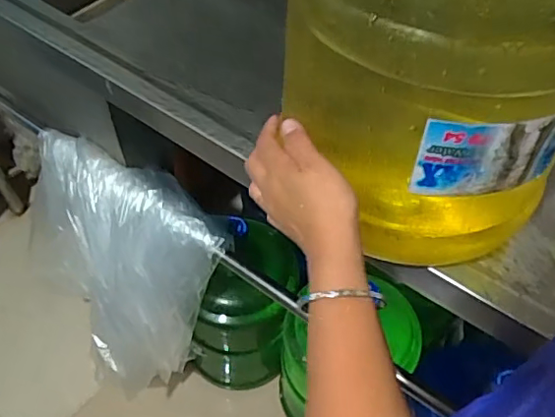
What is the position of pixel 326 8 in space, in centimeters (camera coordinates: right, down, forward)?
(3.2, -13.2, 36.6)

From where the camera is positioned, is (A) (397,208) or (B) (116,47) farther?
(B) (116,47)

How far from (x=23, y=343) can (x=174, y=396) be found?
0.438 meters

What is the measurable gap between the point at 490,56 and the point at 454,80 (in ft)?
0.079

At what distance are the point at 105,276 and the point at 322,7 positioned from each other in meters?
0.751

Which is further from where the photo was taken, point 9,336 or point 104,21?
point 9,336

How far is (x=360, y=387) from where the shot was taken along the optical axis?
32.8 centimetres

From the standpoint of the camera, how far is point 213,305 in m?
1.040

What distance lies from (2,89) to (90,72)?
558mm

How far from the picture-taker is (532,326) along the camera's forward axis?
0.482 meters

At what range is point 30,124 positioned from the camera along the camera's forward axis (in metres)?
1.056

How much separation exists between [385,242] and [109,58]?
437 millimetres

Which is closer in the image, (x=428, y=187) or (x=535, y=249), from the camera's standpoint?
(x=428, y=187)

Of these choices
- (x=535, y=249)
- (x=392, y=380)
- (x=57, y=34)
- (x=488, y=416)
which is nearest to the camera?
(x=488, y=416)

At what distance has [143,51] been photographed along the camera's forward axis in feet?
2.457

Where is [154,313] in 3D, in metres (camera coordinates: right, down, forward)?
(-0.227, 0.194, 1.030)

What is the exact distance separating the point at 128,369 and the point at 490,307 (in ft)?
2.653

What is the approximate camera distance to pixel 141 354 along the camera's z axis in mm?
1097

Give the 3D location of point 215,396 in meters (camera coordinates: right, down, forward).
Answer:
(-0.148, 0.448, 1.318)

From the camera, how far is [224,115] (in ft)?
2.099

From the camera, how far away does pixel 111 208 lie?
36.72 inches

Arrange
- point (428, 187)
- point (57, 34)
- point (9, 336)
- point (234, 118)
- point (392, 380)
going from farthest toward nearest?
1. point (9, 336)
2. point (57, 34)
3. point (234, 118)
4. point (428, 187)
5. point (392, 380)

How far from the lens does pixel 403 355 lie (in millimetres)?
974
